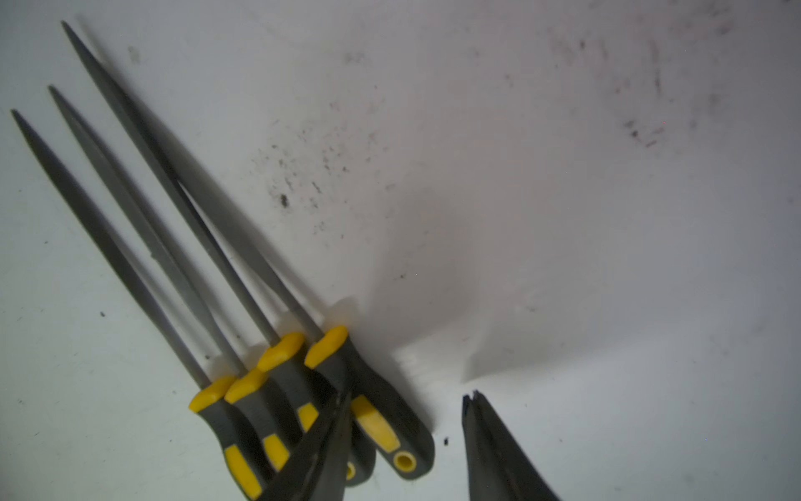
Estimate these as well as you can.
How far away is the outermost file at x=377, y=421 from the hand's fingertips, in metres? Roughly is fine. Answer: About 0.01 metres from the outermost file at x=377, y=421.
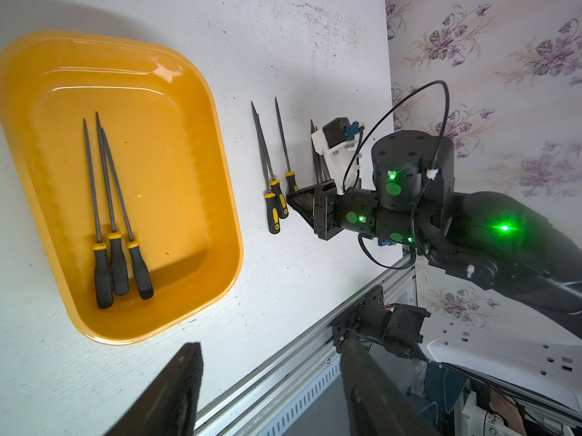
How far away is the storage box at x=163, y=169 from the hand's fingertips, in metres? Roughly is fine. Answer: About 0.26 metres from the storage box at x=163, y=169.
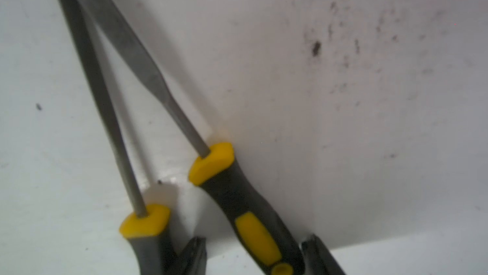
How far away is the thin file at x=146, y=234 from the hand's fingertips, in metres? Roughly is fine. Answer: About 0.04 metres from the thin file at x=146, y=234.
